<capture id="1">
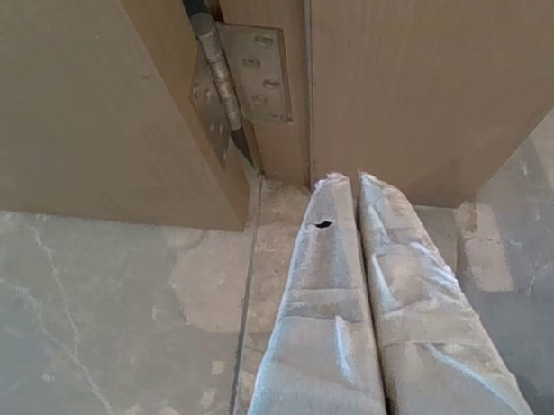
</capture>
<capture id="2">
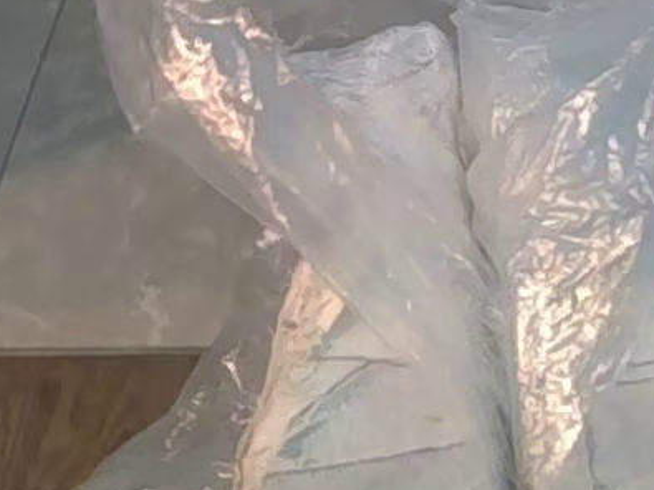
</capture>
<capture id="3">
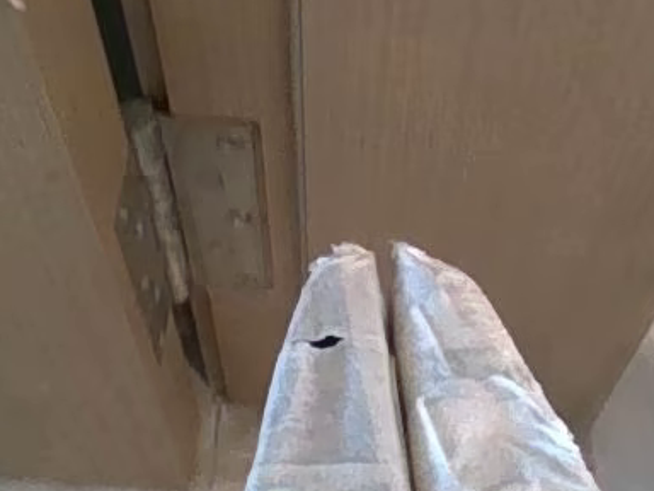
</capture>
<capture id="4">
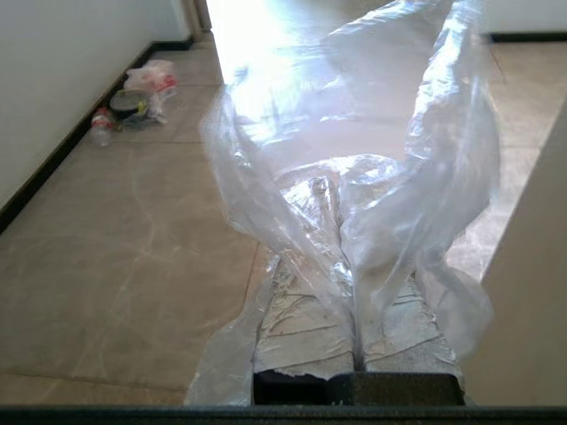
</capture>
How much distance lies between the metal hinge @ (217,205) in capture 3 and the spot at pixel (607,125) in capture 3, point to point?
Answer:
7.7 inches
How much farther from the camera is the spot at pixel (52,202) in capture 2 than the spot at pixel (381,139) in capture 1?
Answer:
19.6 inches
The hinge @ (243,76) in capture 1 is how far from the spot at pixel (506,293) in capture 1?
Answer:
16.4 inches
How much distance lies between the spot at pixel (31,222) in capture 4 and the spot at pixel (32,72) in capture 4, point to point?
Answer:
19.1 inches
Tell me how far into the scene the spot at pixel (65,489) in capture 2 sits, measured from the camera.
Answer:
33.4 inches
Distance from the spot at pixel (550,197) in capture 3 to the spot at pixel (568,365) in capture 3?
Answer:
7.2 inches
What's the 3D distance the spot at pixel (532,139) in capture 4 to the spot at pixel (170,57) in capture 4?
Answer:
63.3 inches
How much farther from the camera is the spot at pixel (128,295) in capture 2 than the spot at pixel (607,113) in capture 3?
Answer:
20.1 inches
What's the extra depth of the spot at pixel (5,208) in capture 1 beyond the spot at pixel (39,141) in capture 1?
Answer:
9.3 inches
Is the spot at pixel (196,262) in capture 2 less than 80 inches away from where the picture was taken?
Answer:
yes
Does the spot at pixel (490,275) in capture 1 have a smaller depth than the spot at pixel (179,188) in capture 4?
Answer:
yes
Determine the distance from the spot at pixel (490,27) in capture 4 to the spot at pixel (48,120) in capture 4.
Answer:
71.8 inches
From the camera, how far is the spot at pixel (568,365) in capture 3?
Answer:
25.8 inches
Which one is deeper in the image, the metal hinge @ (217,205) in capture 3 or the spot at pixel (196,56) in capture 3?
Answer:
the metal hinge @ (217,205) in capture 3
